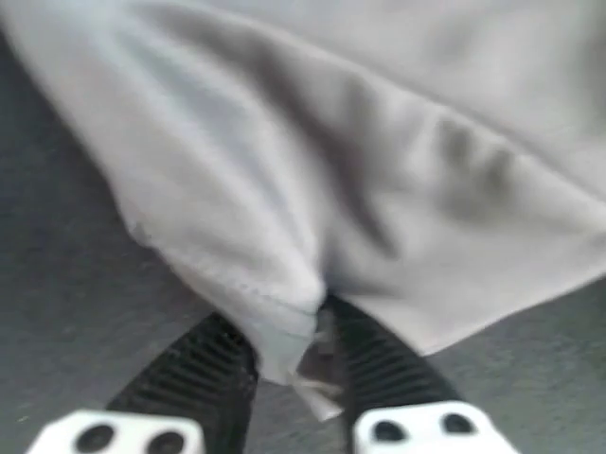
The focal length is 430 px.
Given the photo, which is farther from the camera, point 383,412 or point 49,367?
point 49,367

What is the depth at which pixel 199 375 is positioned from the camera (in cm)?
9.1

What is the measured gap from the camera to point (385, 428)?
0.08 m

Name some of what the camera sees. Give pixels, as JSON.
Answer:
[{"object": "grey shirt", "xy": [360, 161]}]

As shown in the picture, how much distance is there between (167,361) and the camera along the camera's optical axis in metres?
0.09

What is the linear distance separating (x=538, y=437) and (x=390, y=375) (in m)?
0.08

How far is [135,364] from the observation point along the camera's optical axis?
139 mm

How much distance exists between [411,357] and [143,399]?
0.186 ft

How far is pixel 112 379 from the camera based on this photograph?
0.14 meters

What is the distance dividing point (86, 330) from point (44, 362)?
0.075 feet

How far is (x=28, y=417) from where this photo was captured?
154 mm

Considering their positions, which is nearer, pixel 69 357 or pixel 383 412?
pixel 383 412

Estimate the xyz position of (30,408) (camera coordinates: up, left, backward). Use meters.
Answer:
(-0.066, 0.094, -0.151)

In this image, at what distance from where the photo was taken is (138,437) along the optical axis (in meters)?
0.07

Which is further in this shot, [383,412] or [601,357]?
[601,357]

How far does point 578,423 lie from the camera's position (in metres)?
0.13

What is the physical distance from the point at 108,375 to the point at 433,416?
109 mm

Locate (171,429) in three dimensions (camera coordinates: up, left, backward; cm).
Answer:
(-3.6, 2.2, -7.4)
